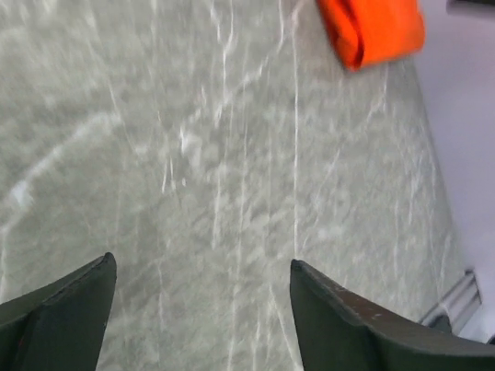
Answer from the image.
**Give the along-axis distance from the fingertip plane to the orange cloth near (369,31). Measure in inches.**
15.4 inches

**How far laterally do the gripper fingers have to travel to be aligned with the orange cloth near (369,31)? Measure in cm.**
19.4 centimeters right

